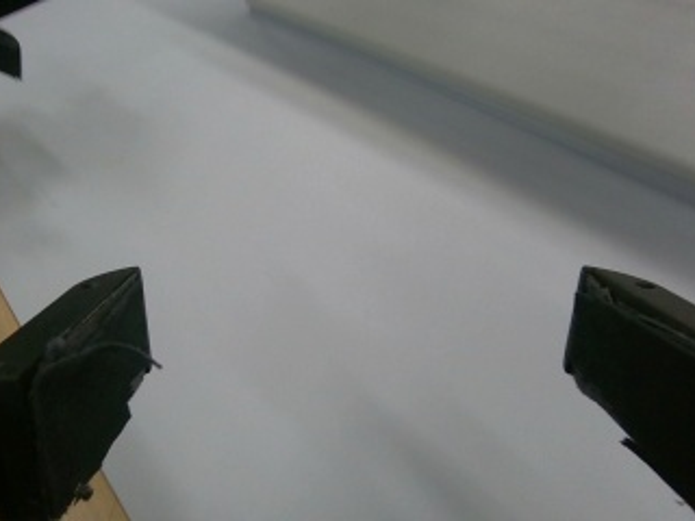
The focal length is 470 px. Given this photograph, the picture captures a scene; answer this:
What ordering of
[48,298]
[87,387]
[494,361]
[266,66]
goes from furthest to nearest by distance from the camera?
[266,66]
[48,298]
[494,361]
[87,387]

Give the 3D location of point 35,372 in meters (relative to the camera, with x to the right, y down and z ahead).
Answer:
(-0.041, 0.015, 0.059)

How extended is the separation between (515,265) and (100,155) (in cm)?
23.9

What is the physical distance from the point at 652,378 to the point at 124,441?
0.556ft

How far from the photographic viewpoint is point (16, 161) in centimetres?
27.7

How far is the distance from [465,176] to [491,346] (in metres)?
0.09

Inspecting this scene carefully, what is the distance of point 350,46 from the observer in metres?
0.31

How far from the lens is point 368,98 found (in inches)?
11.01

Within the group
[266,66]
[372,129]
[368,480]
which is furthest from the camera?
[266,66]

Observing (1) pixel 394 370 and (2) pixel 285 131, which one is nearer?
(1) pixel 394 370

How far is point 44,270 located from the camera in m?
0.22

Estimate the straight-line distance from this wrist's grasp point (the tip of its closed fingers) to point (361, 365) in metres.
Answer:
0.08

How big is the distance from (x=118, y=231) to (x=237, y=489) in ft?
0.48

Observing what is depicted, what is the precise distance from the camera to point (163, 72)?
1.056 feet

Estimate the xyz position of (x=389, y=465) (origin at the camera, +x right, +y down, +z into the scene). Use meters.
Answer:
(0.014, 0.069, 0.159)

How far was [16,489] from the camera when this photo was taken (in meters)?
0.06

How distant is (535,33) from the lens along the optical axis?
0.28 meters

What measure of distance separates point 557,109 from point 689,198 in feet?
0.23

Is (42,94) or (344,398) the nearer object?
(344,398)

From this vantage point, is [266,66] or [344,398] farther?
[266,66]

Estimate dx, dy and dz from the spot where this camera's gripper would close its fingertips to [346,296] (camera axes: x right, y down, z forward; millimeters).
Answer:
(-2, 9, 87)

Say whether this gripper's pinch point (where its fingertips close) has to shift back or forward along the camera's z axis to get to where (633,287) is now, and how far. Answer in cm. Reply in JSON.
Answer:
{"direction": "back", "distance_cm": 2.9}

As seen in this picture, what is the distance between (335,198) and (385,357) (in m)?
0.09

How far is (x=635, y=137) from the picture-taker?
0.22 metres

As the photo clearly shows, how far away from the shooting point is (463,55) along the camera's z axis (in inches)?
10.64

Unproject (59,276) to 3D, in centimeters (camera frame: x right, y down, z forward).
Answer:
(-14.0, 0.8, 22.1)

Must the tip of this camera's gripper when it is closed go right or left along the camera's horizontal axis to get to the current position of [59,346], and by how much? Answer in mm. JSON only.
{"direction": "left", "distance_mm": 41}
